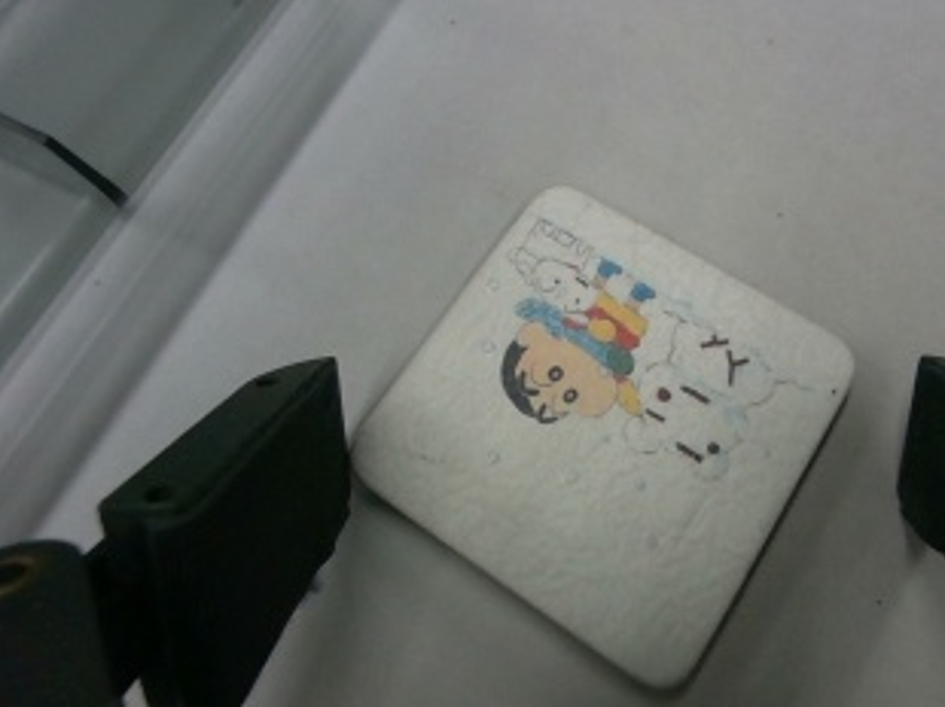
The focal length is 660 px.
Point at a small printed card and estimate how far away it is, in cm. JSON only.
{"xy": [599, 422], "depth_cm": 10.5}
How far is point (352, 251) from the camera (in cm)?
11.5
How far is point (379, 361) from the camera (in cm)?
10.9
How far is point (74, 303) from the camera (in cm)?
11.3
